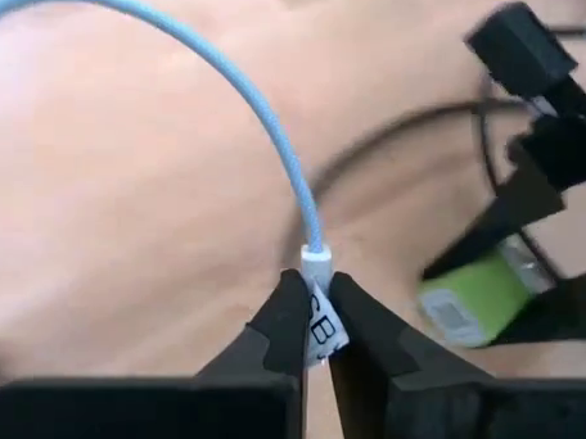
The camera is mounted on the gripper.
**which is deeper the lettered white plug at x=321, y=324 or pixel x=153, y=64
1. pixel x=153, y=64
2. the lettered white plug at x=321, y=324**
1. pixel x=153, y=64

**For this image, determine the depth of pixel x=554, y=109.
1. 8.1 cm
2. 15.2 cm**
2. 15.2 cm

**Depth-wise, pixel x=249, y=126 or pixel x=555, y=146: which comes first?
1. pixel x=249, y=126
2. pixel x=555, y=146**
2. pixel x=555, y=146

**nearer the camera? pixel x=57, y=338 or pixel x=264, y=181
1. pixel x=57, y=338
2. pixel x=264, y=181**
1. pixel x=57, y=338

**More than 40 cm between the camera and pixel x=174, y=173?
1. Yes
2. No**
2. No

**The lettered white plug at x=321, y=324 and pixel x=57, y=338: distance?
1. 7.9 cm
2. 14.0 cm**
2. 14.0 cm

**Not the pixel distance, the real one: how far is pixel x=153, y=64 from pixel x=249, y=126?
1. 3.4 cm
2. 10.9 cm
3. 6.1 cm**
3. 6.1 cm

